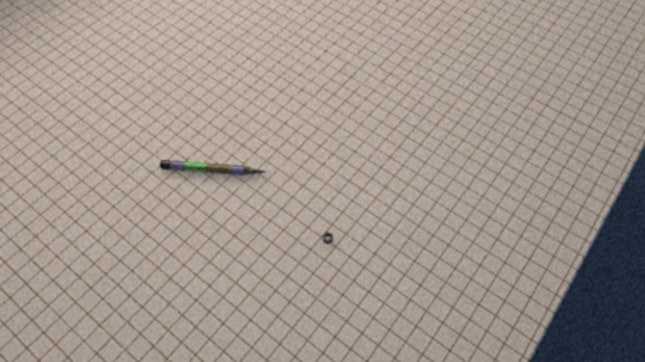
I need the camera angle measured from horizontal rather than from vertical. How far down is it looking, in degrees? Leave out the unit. 58
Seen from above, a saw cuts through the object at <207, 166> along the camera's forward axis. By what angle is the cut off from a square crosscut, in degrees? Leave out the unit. 5
